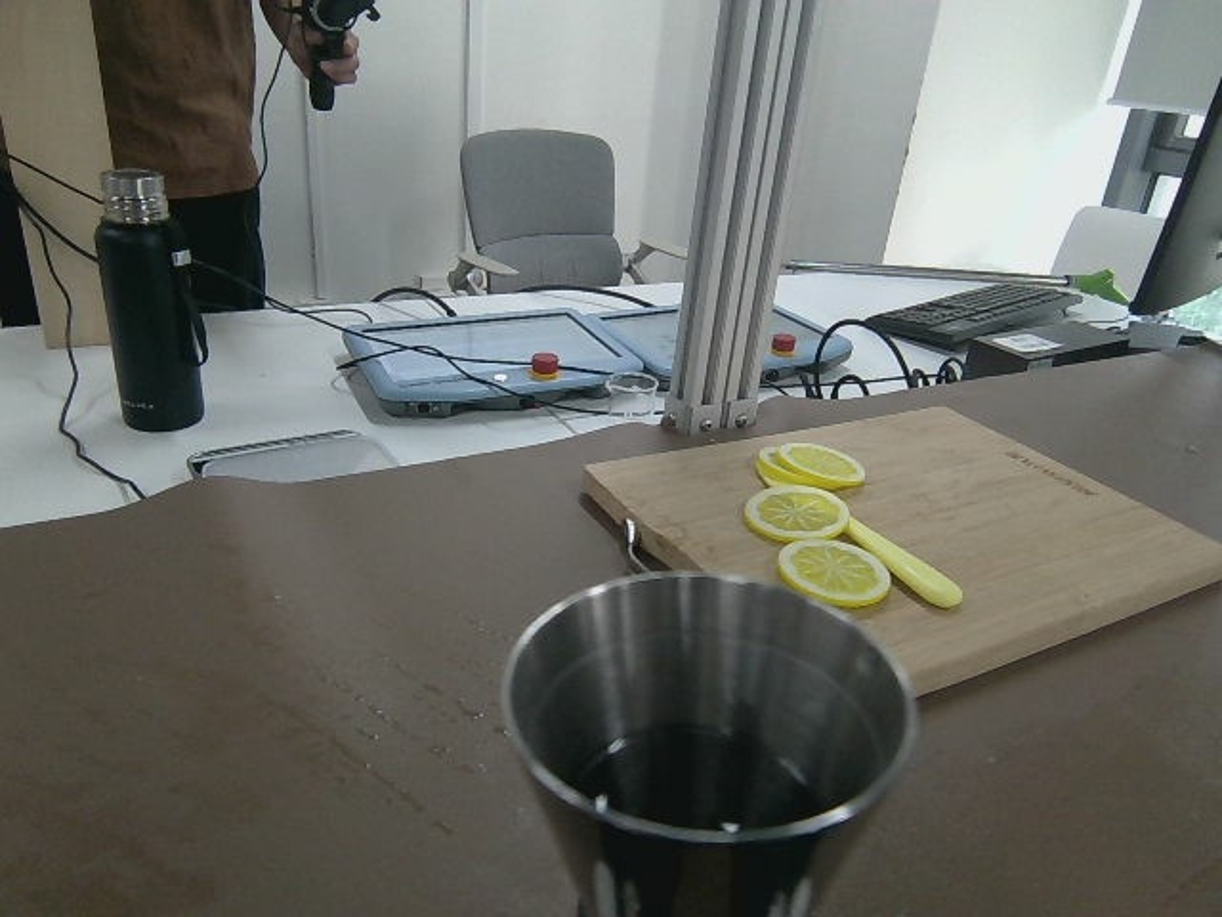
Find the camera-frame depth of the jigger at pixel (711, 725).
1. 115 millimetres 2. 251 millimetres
2.
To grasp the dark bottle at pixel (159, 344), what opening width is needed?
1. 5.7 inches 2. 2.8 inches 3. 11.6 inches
2.
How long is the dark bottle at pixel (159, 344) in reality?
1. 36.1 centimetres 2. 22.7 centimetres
2.
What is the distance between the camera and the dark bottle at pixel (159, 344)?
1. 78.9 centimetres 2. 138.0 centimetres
1.
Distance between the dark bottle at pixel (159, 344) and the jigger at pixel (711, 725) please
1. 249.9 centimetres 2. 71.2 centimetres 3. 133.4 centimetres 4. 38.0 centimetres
2.
